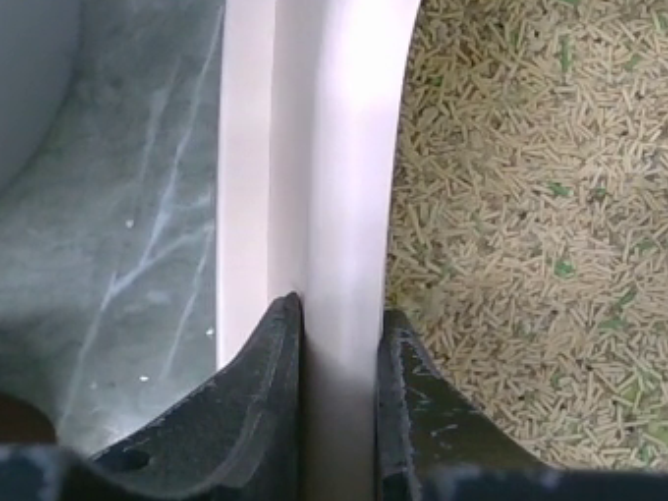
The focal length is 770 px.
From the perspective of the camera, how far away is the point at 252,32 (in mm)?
202

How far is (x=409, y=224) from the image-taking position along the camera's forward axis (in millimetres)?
274

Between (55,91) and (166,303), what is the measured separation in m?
0.087

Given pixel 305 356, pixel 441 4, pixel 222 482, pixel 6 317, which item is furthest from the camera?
pixel 6 317

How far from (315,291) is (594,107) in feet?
0.618

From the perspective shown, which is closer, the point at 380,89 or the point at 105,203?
the point at 380,89

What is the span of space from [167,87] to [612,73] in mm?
166

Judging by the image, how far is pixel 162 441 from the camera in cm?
8.4

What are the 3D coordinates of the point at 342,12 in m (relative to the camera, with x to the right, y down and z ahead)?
(0.002, -0.041, 0.131)

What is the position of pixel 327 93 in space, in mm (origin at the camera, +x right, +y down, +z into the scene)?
(-1, -27, 132)

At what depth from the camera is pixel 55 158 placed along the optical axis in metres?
0.290

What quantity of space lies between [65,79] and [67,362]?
0.104 m

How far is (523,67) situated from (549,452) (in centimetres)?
14.1

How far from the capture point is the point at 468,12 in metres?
0.267

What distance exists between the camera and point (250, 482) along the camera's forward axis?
0.074m

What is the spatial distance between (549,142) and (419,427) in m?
0.213

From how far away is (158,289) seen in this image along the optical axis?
29.2 centimetres

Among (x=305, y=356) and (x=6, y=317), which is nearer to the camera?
(x=305, y=356)

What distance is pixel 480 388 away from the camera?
278 millimetres

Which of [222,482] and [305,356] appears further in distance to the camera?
[305,356]

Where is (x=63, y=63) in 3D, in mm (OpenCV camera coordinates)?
(-97, -67, 281)

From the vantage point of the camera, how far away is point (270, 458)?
0.084 metres

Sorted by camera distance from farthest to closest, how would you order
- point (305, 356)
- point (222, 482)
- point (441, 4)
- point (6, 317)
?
point (6, 317)
point (441, 4)
point (305, 356)
point (222, 482)
